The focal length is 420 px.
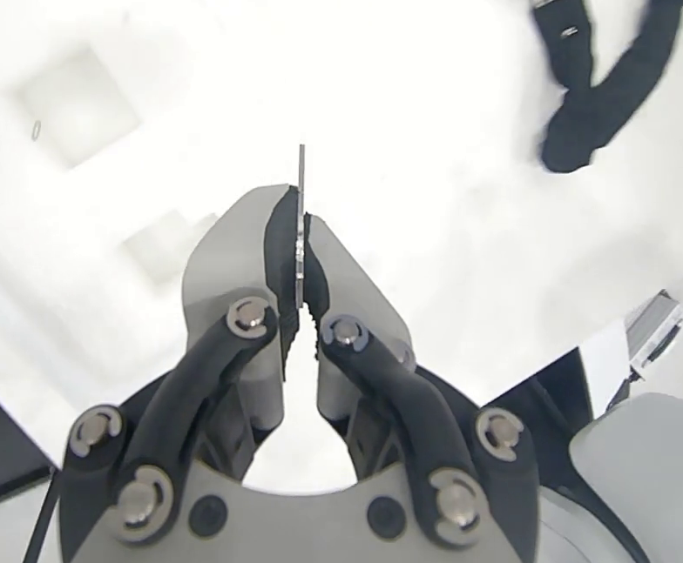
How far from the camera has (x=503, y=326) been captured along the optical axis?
384 mm

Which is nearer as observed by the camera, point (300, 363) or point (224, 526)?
point (224, 526)

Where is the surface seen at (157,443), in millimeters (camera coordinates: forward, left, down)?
(68, 30, 26)

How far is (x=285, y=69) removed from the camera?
0.242 m

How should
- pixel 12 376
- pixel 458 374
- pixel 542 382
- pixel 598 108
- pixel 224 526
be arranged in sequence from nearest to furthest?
pixel 224 526, pixel 12 376, pixel 598 108, pixel 458 374, pixel 542 382

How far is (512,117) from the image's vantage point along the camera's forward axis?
1.010 ft

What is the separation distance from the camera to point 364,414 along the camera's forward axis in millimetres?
88

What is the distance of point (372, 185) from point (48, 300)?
0.726ft

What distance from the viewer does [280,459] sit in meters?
0.357

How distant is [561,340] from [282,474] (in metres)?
0.281

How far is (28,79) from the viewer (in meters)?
0.193

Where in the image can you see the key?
(300,191)

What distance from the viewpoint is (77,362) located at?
257 millimetres

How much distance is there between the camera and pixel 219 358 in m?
0.082

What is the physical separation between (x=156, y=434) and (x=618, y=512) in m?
0.518

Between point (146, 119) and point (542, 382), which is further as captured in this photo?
point (542, 382)

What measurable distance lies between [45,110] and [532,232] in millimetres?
358

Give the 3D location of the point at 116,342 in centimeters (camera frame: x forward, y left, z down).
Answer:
(26.2, 14.5, 4.0)
